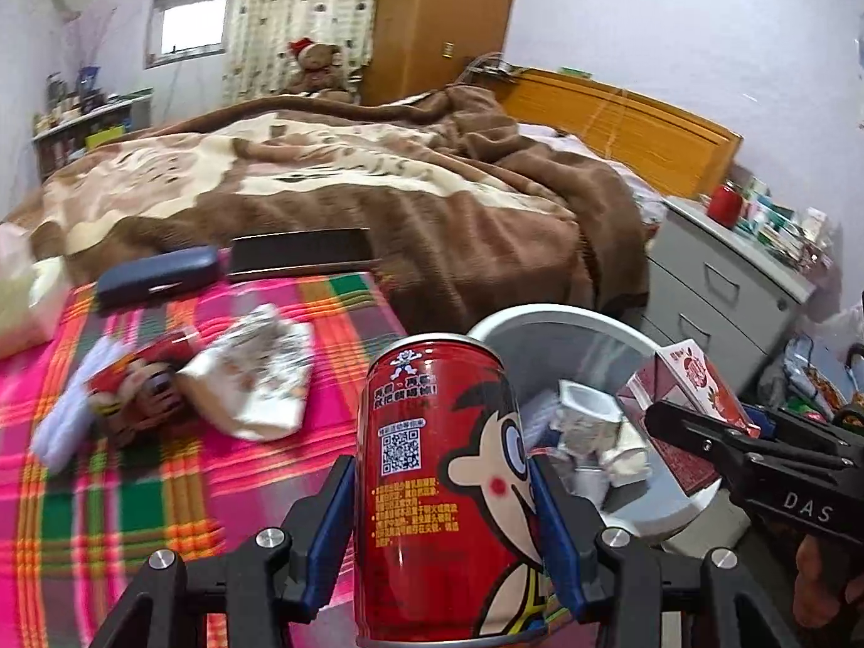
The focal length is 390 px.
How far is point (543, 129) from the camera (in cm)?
124.7
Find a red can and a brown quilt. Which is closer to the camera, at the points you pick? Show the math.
Red can: at (447, 553), depth ≈ 7.6 cm
Brown quilt: at (479, 219), depth ≈ 66.9 cm
Depths: 7.6 < 66.9
Closer: red can
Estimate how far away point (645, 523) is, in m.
0.204
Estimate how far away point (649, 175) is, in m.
1.043
